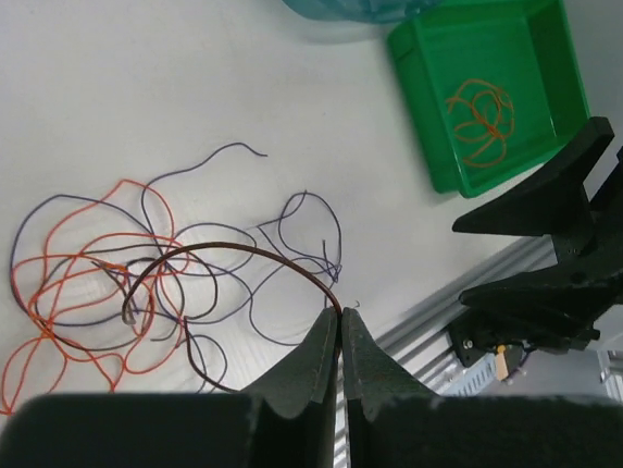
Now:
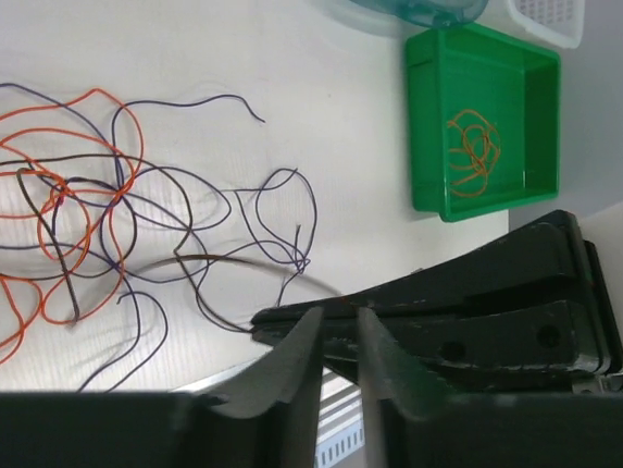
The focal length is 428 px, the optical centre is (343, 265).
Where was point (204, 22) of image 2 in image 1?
[194, 90]
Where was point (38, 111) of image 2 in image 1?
[83, 212]
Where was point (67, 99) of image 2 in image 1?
[102, 195]
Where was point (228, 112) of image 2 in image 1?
[233, 159]
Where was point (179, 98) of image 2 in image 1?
[189, 162]
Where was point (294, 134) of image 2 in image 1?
[299, 160]
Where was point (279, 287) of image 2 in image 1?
[323, 296]
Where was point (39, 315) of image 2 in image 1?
[124, 372]
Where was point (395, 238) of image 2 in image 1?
[423, 226]
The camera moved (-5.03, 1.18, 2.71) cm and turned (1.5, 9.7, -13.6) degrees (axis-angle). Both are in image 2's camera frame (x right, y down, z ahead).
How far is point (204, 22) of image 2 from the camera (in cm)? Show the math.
Same point in image 1: (194, 90)
Lens distortion: small
With the camera's turn undone = (194, 90) rotated by (-1.5, -9.7, 13.6) degrees = (158, 51)
Disparity in x = 158 - 204 = -46 px
Pixels from centre = 158 - 343 = -185 px
Depth = (focal length × move right - pixels from centre × move ahead) / disparity = (428 × (-5.03) - (-185) × 2.71) / (-46) = (-2152.84 - (-501.35)) / (-46) = -1651.49 / (-46) = 35.9 cm
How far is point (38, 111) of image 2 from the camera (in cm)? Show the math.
Same point in image 1: (83, 212)
Lens distortion: small
With the camera's turn undone = (83, 212) rotated by (-1.5, -9.7, 13.6) degrees = (-4, 141)
Disparity in x = -4 - 38 = -42 px
Pixels from centre = -4 - 343 = -347 px
Depth = (focal length × move right - pixels from centre × move ahead) / disparity = (428 × (-5.03) - (-347) × 2.71) / (-42) = (-2152.84 - (-940.37)) / (-42) = -1212.47 / (-42) = 28.9 cm
